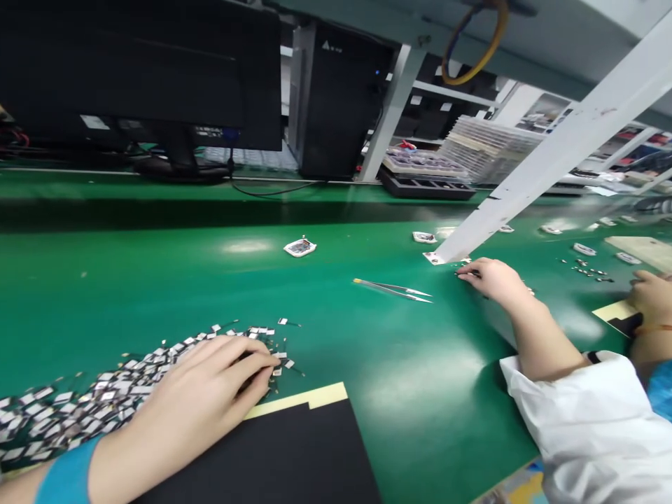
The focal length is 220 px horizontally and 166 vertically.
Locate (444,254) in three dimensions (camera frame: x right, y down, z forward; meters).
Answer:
(0.205, 0.007, 0.402)

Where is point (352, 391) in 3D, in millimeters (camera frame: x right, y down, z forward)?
(17, 188, 215)

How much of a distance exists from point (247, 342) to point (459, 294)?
0.317m

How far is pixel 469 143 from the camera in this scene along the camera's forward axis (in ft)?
2.670

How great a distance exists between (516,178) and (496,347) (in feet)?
0.994

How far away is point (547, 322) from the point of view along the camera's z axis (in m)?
0.248

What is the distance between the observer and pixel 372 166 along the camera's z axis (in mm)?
631

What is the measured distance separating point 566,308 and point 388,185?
22.02 inches

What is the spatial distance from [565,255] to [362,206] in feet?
1.860

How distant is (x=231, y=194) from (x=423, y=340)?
56.7cm

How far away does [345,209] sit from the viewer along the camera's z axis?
755mm

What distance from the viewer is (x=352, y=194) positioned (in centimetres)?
70.2

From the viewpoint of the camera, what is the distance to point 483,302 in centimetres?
34.1

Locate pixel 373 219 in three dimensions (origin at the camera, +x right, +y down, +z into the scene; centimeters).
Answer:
(13.2, -15.3, 76.7)

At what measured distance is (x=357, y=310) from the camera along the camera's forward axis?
28.8cm

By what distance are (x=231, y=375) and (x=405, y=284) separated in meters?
0.267

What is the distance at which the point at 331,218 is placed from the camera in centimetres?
81.4

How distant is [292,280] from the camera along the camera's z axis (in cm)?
32.5
